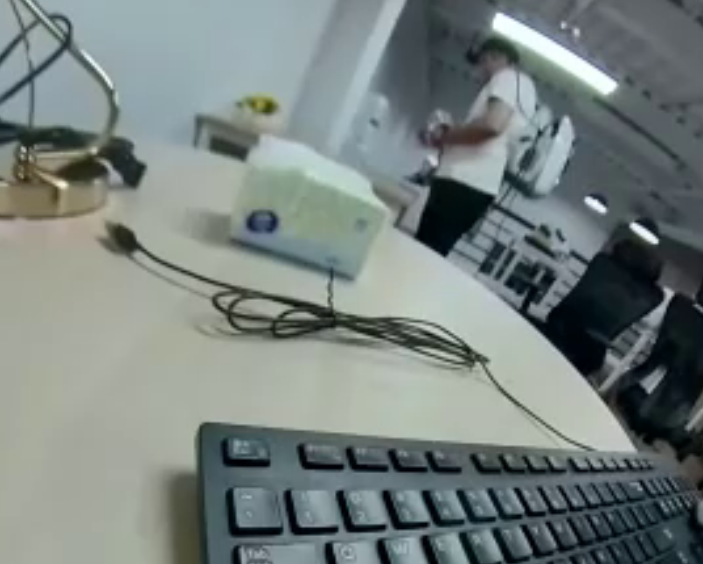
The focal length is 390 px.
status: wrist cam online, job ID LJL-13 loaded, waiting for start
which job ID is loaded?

LJL-13

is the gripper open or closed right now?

Can't tell, the gripper isn't visible in this view.

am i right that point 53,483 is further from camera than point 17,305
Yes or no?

No

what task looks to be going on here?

It's not clear, no manipulation is visible, just a desk with a keyboard and a coiled cable on it.

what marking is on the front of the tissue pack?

a dark blue round logo

